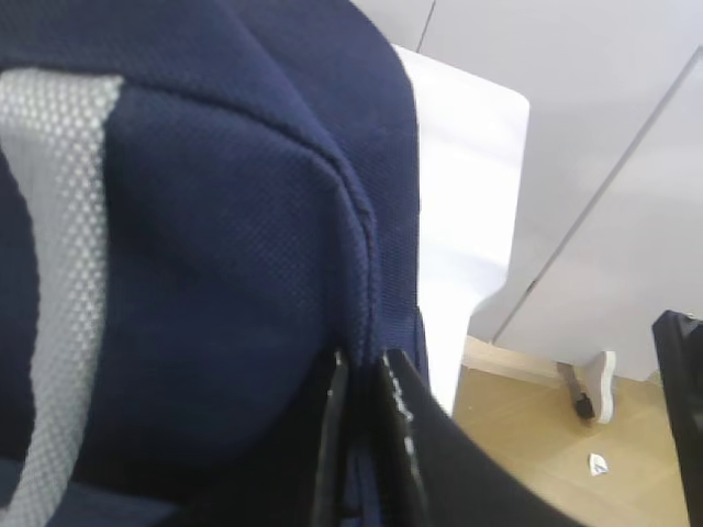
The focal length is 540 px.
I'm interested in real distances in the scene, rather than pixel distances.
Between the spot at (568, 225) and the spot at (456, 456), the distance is 1.013 metres.
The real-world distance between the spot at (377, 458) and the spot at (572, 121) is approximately 0.878 metres.
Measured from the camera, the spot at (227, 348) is 0.119 metres away.
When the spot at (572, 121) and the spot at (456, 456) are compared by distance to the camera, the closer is the spot at (456, 456).
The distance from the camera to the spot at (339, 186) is 0.097 metres.
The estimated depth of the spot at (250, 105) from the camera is 0.096 metres.
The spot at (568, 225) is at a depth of 1.010 metres.
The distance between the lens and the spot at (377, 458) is 0.108 metres.
